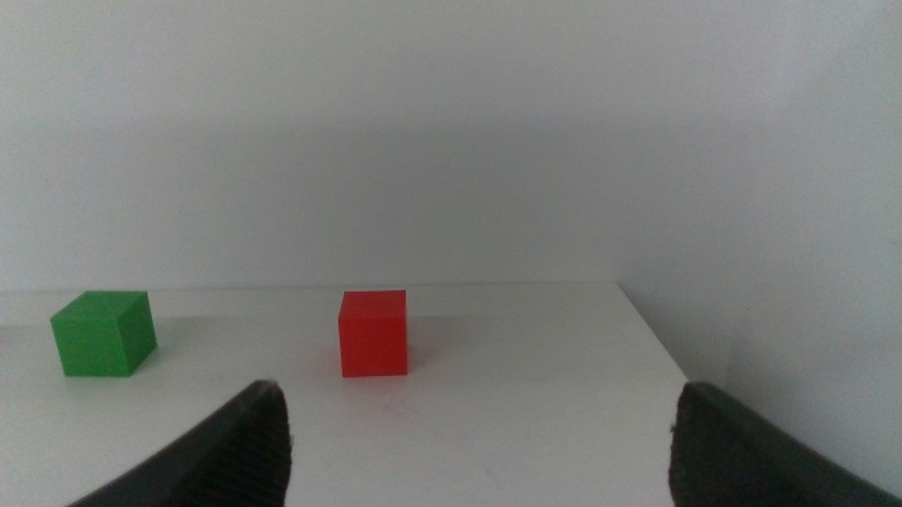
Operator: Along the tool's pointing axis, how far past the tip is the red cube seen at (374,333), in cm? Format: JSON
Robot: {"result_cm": 33.3}
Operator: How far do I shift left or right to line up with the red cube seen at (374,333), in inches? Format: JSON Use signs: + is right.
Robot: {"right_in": -2.5}
